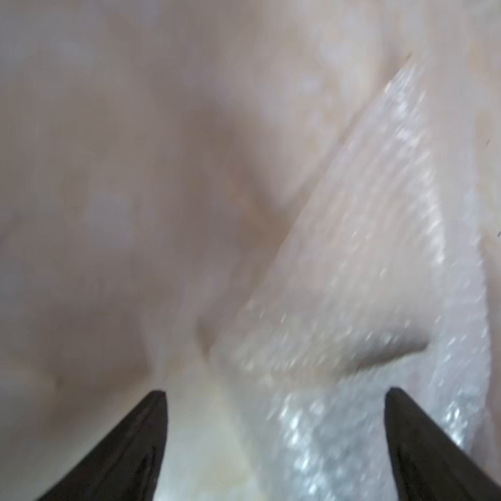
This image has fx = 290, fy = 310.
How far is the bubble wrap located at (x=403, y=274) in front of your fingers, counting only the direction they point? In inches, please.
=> approx. 3.7 in
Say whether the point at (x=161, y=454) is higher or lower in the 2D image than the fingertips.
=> lower
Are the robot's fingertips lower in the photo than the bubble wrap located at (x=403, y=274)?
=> yes
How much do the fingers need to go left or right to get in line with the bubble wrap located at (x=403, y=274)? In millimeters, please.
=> right: 85 mm
